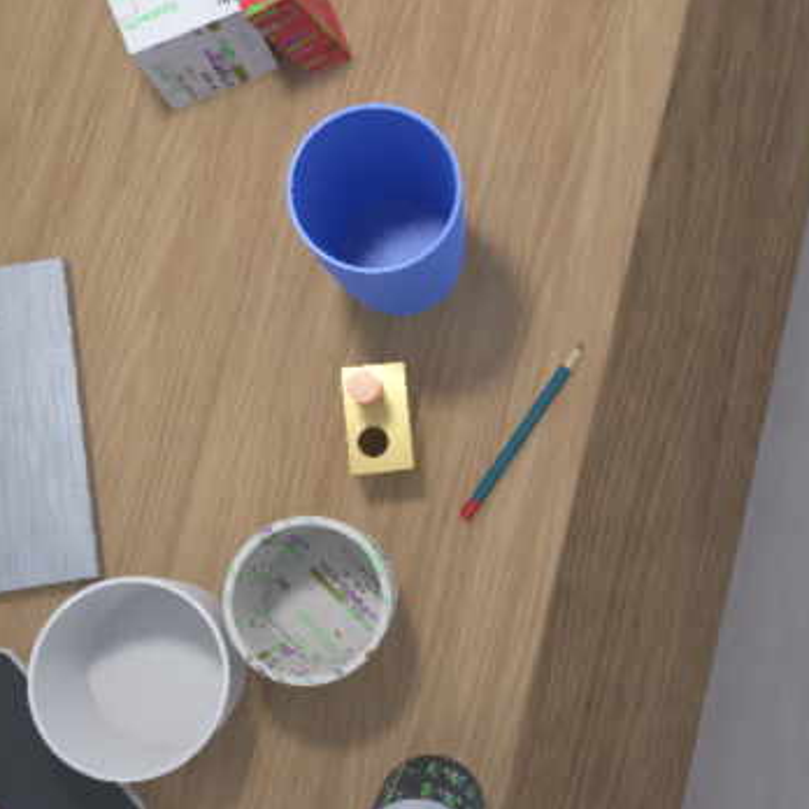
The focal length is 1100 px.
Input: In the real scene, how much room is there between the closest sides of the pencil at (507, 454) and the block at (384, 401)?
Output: Roughly 36 mm.
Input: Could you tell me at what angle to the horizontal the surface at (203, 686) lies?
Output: Roughly 0 degrees.
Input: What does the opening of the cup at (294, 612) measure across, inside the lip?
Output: Roughly 84 mm.
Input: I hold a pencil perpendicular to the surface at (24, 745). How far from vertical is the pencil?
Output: Roughly 0 degrees.
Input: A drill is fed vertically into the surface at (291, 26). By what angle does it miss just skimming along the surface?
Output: Roughly 0 degrees.
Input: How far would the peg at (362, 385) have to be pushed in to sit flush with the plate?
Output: Roughly 33 mm.
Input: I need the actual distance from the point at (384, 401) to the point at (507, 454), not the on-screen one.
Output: Roughly 85 mm.
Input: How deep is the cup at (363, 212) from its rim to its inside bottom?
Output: Roughly 140 mm.
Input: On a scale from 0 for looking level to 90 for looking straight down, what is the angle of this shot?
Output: Roughly 82 degrees.
